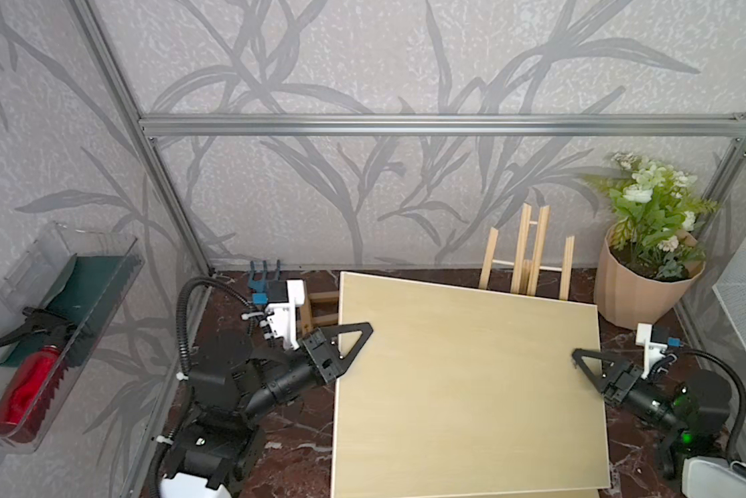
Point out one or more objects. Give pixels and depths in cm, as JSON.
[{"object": "green sheet in tray", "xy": [92, 299], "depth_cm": 68.5}, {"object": "red spray bottle", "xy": [19, 408], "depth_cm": 57.0}]
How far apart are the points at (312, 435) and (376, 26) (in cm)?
74.7
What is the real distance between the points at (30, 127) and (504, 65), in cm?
76.8
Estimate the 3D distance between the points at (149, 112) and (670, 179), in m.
1.002
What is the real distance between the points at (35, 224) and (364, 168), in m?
0.585
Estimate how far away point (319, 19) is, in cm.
83.9
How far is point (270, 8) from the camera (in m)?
0.825
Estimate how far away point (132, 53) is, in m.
0.869
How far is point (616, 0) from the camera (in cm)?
81.9
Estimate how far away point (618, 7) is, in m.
0.829
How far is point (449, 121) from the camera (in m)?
0.973
